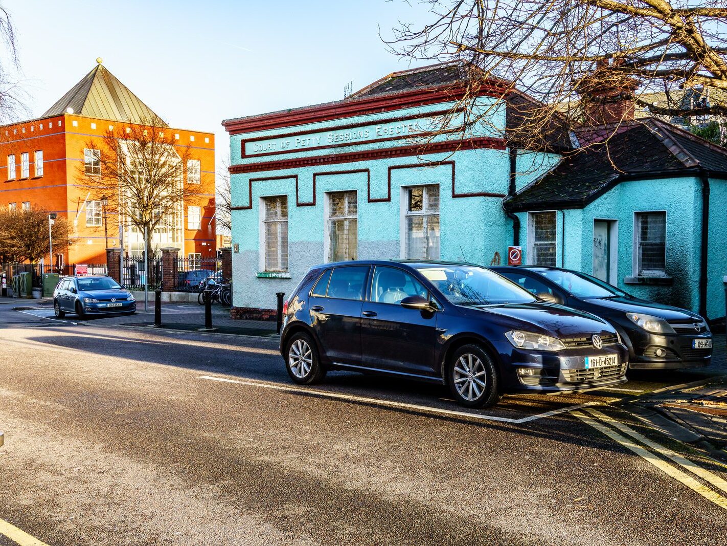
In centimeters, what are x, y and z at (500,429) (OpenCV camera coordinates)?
(132, 151, 712)

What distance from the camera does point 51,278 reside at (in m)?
41.3

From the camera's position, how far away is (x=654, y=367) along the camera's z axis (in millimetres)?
9750

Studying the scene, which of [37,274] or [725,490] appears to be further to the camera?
[37,274]

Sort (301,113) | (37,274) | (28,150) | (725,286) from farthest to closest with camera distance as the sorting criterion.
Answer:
(28,150) > (37,274) > (301,113) > (725,286)

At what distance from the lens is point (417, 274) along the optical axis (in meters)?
9.01

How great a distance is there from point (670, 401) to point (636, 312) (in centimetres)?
183

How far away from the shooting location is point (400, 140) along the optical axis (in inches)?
724

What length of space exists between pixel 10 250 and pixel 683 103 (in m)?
43.0

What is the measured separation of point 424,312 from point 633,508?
13.5 ft

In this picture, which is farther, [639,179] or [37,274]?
[37,274]

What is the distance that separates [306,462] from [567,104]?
23.7 feet

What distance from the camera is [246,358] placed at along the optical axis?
13133mm

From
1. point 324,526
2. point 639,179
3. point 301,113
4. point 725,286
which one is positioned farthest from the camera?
point 301,113

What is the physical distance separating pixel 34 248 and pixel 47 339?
32.0 meters

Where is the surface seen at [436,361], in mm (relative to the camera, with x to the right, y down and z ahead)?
(840, 1013, 8438)

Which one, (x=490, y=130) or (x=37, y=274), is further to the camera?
(x=37, y=274)

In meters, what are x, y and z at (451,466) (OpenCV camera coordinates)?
(0.70, 1.54, 5.87)

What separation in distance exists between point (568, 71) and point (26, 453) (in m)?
7.30

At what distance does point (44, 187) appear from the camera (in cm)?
5516

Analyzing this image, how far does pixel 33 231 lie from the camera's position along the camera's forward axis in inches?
1800

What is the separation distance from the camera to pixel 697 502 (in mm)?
4914

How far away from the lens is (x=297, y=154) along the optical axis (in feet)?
69.0
